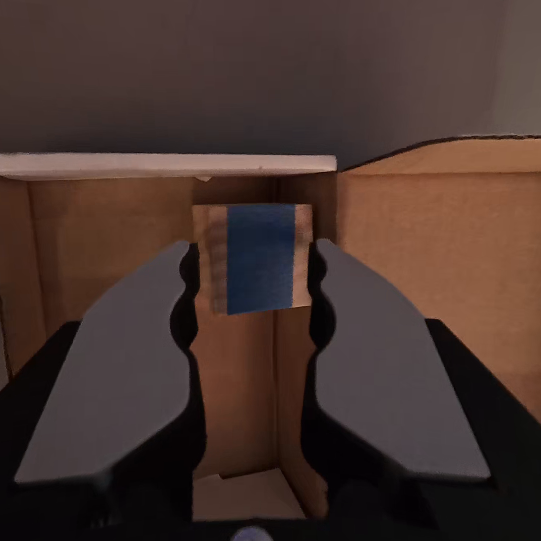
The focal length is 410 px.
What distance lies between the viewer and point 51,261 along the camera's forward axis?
6.27 inches

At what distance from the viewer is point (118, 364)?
82 millimetres

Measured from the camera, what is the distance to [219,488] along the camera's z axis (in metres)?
0.196

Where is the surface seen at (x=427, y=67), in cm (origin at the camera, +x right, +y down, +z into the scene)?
(7.5, -9.8, 20.0)

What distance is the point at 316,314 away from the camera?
10.4 cm

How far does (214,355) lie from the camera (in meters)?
0.189

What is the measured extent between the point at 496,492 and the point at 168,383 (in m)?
0.057

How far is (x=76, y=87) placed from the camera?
0.152 metres

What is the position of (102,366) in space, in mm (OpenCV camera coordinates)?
(-34, 20, 81)

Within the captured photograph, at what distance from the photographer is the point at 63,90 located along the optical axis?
151 mm

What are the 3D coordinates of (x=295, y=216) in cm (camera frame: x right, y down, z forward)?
(0.9, -1.9, 14.7)

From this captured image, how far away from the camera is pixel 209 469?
20.0 centimetres

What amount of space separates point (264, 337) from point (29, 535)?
14.4cm

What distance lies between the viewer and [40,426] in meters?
0.069
